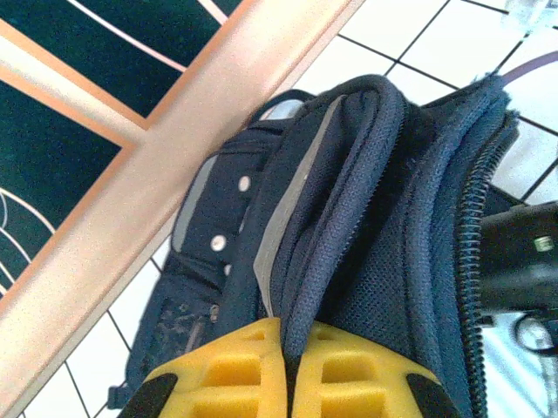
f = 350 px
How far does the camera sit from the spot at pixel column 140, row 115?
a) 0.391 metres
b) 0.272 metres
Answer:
a
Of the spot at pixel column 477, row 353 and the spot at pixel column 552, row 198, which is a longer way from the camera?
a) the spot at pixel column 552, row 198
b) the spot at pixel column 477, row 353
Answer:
a
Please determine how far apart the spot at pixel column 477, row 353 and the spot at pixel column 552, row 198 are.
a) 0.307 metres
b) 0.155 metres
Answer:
a
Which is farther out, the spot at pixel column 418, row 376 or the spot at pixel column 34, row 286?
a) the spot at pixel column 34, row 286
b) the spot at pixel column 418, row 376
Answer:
a
